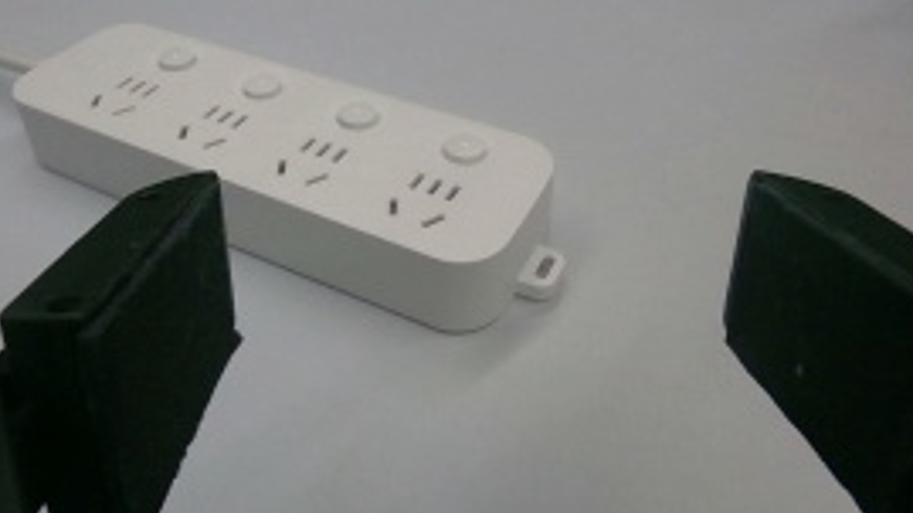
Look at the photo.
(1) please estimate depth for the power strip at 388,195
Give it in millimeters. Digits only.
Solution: 234
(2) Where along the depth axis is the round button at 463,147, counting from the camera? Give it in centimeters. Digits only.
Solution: 25.0
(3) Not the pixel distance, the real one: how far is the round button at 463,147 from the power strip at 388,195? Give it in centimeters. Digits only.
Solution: 3.4
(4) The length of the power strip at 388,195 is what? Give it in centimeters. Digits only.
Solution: 20.8
